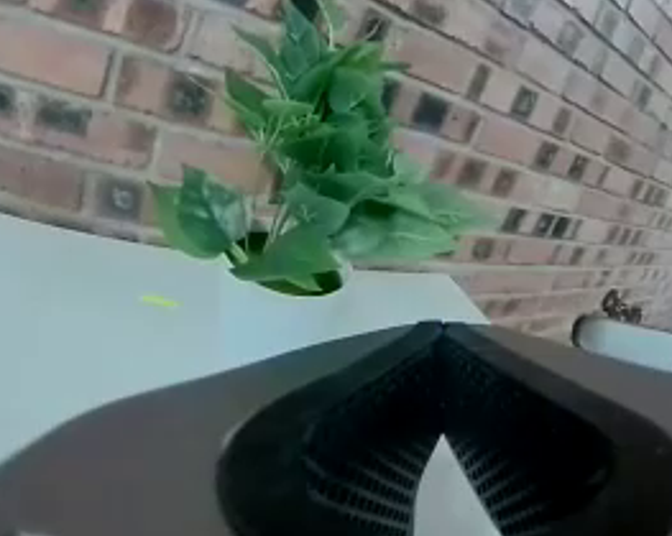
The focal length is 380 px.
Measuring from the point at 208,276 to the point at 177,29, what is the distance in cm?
24.4

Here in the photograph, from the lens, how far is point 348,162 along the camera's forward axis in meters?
0.259

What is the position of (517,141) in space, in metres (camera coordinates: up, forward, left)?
(0.174, 0.491, -0.259)

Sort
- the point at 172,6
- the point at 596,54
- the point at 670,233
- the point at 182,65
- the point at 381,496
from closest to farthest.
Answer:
the point at 381,496 → the point at 172,6 → the point at 182,65 → the point at 596,54 → the point at 670,233

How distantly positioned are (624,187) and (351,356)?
2.732ft

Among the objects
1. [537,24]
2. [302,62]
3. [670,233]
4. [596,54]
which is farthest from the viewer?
[670,233]

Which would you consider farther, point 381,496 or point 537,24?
point 537,24

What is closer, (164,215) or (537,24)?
(164,215)

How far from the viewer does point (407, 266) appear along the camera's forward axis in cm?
56.7

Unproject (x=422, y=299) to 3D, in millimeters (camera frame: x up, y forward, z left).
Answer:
(-46, 525, -114)

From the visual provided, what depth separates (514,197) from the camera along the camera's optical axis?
556 mm

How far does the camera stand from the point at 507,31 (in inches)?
14.94

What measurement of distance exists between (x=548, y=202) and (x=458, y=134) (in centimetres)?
25.9

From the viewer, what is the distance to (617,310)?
214 mm

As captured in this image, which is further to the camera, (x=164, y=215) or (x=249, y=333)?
(x=249, y=333)

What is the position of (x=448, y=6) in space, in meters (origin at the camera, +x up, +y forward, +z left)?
(0.285, 0.344, -0.115)

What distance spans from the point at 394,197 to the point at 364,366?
0.742 feet

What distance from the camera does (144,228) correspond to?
416 mm

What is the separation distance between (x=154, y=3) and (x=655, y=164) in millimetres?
964

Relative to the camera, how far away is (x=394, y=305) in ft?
1.641

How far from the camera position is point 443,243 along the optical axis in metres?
0.307

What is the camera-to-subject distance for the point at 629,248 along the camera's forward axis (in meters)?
0.816

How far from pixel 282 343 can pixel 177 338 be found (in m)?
0.093
